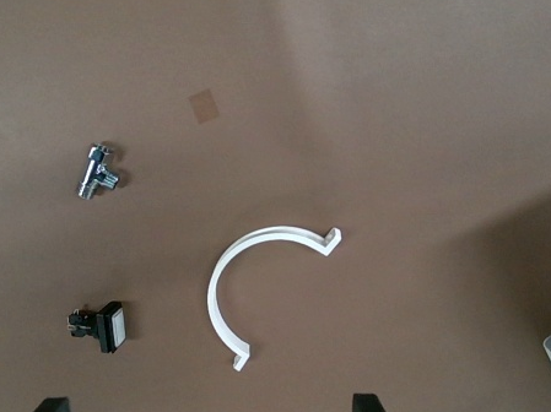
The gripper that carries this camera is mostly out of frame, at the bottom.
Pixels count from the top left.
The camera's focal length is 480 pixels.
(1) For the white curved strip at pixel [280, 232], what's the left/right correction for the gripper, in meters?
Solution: right 0.05 meters
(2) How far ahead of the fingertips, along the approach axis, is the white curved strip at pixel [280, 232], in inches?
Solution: 14 inches
